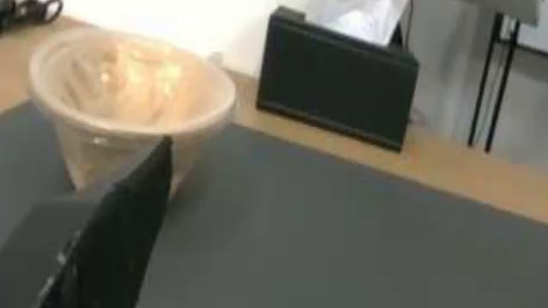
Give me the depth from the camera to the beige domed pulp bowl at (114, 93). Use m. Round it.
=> 0.49 m
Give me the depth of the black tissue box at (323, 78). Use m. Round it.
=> 0.71 m
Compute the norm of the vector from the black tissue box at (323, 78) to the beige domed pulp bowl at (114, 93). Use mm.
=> 282 mm
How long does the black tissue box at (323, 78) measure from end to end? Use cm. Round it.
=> 19 cm
